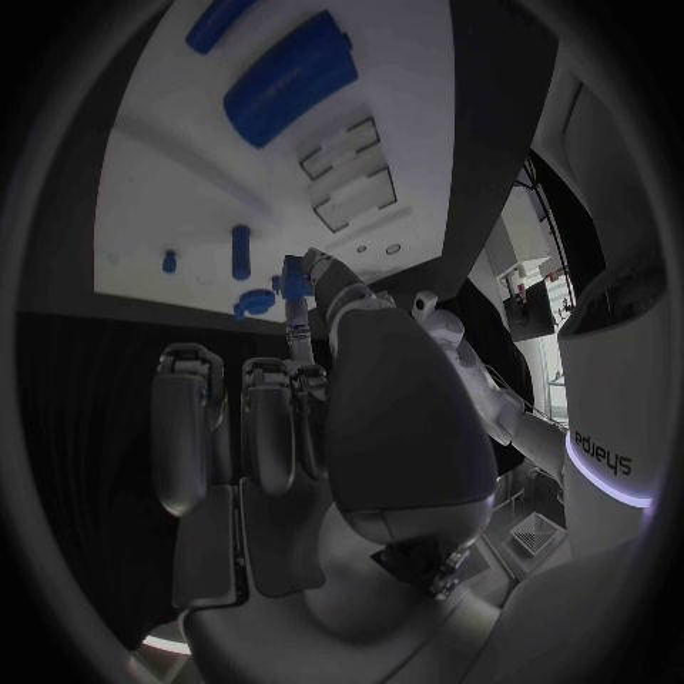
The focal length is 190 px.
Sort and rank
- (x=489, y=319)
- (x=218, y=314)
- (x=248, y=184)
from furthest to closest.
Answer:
(x=489, y=319)
(x=218, y=314)
(x=248, y=184)

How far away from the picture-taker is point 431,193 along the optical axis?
0.167 meters

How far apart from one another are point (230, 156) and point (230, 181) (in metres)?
0.017

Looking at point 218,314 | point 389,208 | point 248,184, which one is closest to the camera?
point 248,184

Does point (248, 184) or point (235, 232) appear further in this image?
point (235, 232)

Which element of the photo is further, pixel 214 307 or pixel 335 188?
pixel 214 307

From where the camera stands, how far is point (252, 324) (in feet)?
1.448

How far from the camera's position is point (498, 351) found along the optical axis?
43.54 inches

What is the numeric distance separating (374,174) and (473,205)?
0.565ft

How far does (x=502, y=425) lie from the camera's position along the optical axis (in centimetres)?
36.7

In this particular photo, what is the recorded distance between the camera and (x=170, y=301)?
0.228 metres

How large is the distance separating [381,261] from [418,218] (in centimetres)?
8.8

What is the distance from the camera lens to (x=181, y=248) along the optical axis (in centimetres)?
13.5

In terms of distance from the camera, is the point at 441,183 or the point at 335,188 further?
the point at 441,183

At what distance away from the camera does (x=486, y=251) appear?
1179 millimetres

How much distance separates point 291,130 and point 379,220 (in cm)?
13.1

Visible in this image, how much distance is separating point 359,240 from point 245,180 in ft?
0.465

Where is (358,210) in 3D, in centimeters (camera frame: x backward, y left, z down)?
(-15.8, -1.9, -9.5)

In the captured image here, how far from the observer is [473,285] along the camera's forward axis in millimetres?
1196

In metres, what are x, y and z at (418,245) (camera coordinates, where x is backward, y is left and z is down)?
(-0.260, -0.122, -0.115)

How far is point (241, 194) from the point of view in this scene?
0.121 m

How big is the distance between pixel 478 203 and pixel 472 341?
4.061 ft

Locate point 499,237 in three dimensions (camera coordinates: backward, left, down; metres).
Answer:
(-1.068, -1.244, -0.637)
